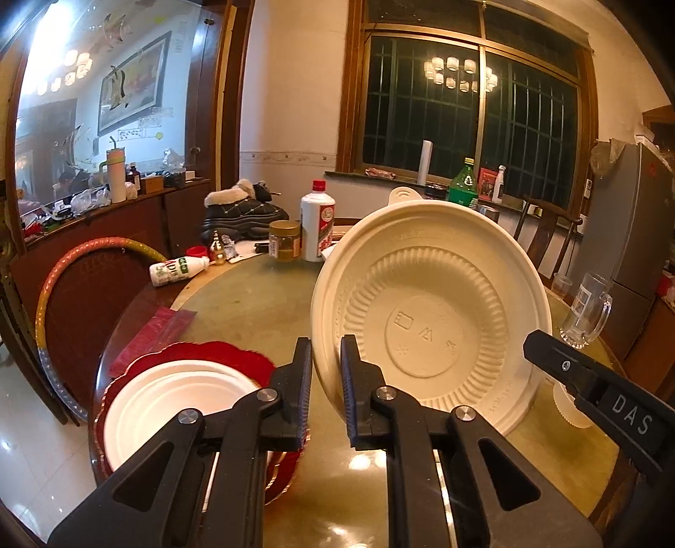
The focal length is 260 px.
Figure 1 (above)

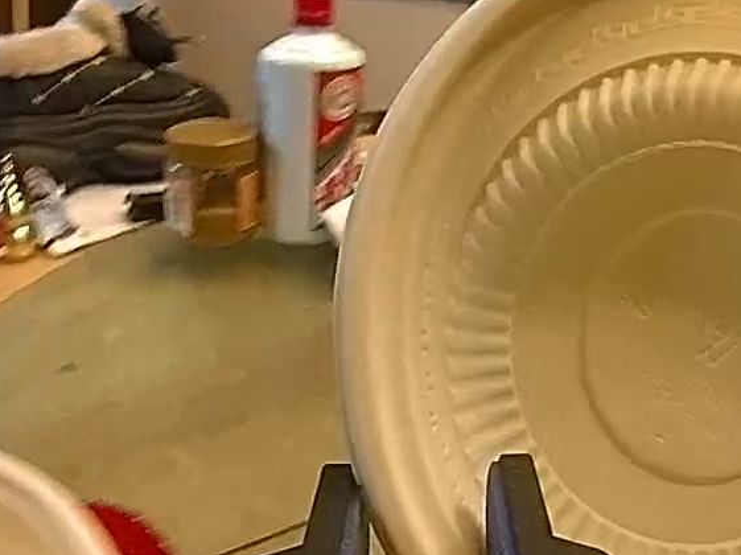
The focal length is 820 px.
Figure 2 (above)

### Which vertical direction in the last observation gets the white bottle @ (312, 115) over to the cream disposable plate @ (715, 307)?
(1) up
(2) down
2

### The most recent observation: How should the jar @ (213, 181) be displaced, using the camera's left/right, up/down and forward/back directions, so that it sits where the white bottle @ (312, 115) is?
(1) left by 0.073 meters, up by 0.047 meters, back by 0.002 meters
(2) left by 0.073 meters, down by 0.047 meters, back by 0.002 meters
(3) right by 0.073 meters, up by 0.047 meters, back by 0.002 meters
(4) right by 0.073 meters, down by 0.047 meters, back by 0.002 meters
3

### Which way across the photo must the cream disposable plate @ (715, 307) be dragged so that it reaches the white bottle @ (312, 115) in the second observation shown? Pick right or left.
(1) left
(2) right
1

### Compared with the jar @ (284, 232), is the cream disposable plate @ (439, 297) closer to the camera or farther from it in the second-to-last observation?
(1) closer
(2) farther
1

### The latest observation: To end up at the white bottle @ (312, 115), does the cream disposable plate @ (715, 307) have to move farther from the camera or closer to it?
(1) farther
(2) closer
1

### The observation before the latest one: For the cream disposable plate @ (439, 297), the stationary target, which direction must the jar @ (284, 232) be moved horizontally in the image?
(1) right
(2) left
1

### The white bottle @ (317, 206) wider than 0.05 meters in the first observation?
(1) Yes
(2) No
1

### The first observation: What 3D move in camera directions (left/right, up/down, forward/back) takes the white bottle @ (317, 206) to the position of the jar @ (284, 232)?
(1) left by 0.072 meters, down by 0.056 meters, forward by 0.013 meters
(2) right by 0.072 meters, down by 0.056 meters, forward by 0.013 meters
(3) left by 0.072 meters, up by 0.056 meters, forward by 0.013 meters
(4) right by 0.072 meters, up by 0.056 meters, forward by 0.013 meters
1

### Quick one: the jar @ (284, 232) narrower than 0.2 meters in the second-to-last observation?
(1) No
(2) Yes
2

